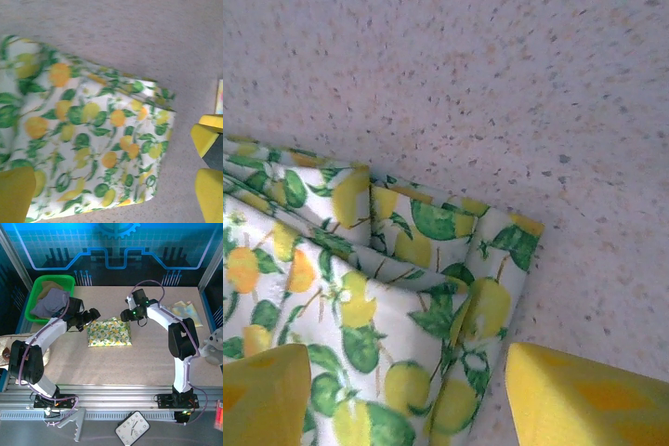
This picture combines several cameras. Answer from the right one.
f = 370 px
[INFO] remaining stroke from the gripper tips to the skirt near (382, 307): 35 mm
